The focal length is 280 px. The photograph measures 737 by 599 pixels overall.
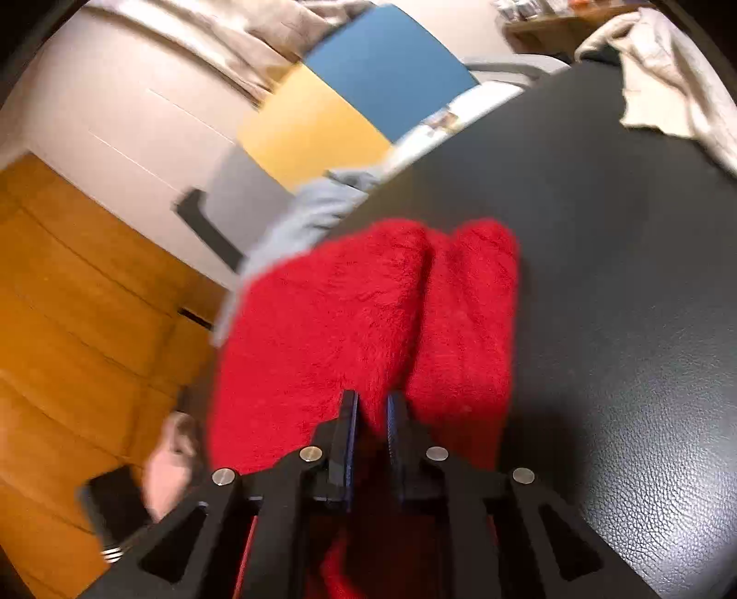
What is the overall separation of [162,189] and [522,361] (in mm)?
1617

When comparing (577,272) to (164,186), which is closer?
(577,272)

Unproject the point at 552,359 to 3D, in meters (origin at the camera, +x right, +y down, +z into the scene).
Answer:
(0.109, 0.021, 0.141)

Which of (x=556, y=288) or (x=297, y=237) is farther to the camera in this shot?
(x=297, y=237)

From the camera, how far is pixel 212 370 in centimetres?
66.2

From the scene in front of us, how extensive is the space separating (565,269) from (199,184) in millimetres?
1472

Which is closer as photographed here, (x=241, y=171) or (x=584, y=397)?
(x=584, y=397)

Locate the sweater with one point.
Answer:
[350, 314]

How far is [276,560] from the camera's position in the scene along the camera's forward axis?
0.132ft

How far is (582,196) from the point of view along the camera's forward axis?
0.538 ft

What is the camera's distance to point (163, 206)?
1.13 m

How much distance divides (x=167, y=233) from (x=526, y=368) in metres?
1.73

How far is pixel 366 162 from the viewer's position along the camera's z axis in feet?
2.77

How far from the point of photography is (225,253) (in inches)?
46.87

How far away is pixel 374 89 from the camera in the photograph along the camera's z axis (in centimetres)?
67.7

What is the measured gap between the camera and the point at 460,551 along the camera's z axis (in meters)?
0.04

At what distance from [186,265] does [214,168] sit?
647 mm

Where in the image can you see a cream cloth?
[668,60]

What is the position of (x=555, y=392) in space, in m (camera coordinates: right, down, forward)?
(0.105, 0.038, 0.130)
